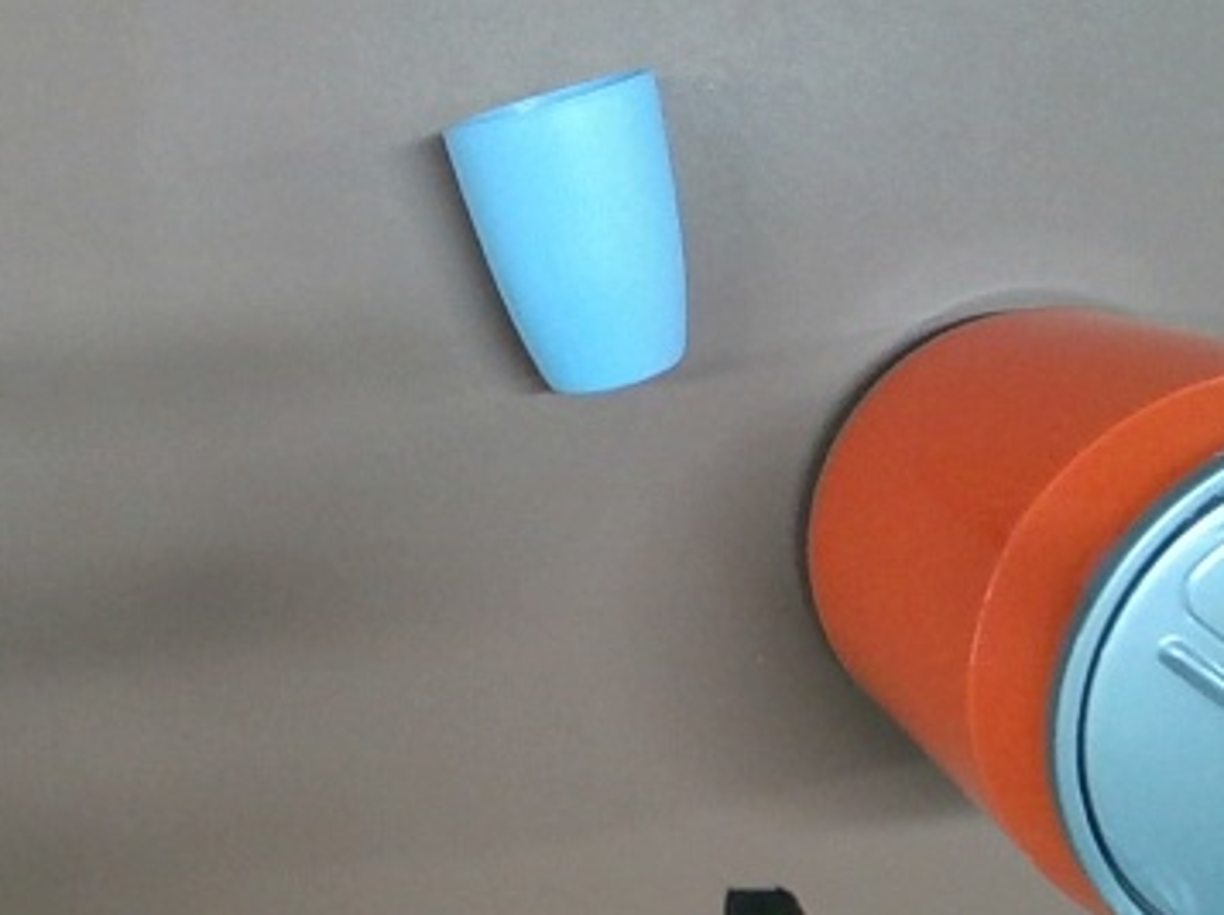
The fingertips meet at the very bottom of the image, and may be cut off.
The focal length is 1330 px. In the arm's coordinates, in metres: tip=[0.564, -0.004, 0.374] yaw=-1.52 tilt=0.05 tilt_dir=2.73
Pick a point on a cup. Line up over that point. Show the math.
Cup: at (564, 169)
Going straight down, the gripper lands at: (410, 423)
Offset right in the picture ≈ 0.055 m
Offset up in the picture ≈ 0.099 m
Picture right, in the arm's axes = (cos(yaw), sin(yaw)) = (cos(-1.52), sin(-1.52)) = (0.051, -0.999)
Picture up, in the arm's axes = (-sin(yaw), cos(yaw)) = (0.999, 0.051)
Move = offset right × picture right + offset up × picture up = 0.055 × (0.051, -0.999) + 0.099 × (0.999, 0.051) = (0.102, -0.050) m
Target = tip + move = (0.564, -0.004) + (0.102, -0.050) = (0.666, -0.054) m
Length of the move = √(0.102² + (-0.050)²) = 0.114 m
Lined up already (within 0.02 m)? 0.114 ≥ 0.02, so no
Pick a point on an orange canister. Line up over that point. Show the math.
Orange canister: at (1174, 587)
Going straight down, the gripper lands at: (410, 423)
Offset right in the picture ≈ 0.203 m
Offset up in the picture ≈ -0.012 m
Picture right, in the arm's axes = (cos(yaw), sin(yaw)) = (cos(-1.52), sin(-1.52)) = (0.051, -0.999)
Picture up, in the arm's axes = (-sin(yaw), cos(yaw)) = (0.999, 0.051)
Move = offset right × picture right + offset up × picture up = 0.203 × (0.051, -0.999) + (-0.012) × (0.999, 0.051) = (-0.002, -0.203) m
Target = tip + move = (0.564, -0.004) + (-0.002, -0.203) = (0.562, -0.207) m
Length of the move = √((-0.002)² + (-0.203)²) = 0.203 m
Lined up already (within 0.02 m)? 0.203 ≥ 0.02, so no
